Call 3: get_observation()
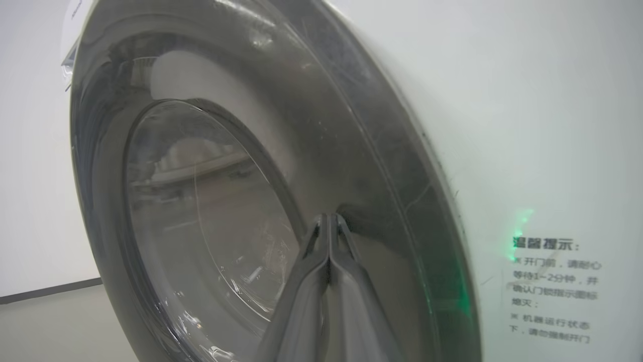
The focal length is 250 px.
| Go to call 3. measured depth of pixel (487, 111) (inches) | 3.3 |
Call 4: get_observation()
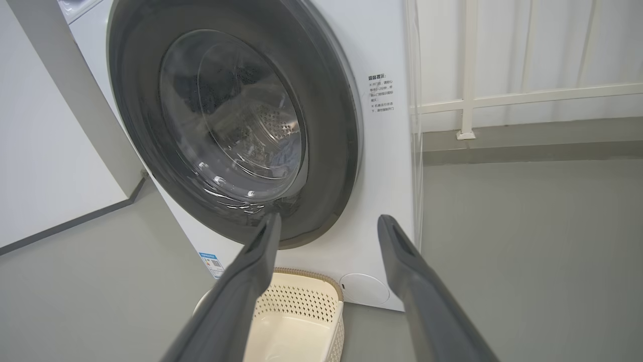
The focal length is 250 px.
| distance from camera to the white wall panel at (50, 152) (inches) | 46.8 |
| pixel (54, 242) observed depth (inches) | 47.3 |
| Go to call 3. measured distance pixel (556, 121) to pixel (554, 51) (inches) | 0.8 |
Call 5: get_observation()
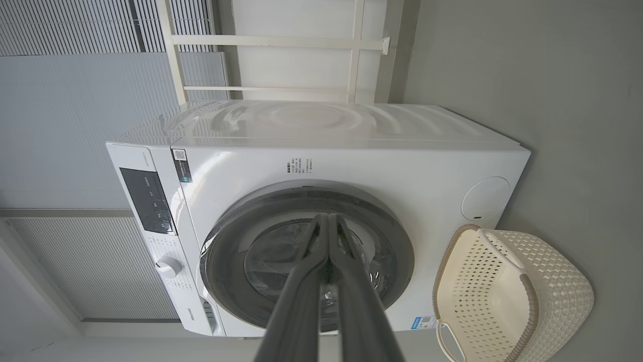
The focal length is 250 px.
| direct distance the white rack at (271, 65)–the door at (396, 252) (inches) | 36.7 |
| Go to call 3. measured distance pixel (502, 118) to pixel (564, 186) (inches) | 1.1 |
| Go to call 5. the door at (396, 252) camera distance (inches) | 19.1 |
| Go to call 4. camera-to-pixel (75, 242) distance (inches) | 45.6 |
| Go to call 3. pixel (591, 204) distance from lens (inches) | 2.8 |
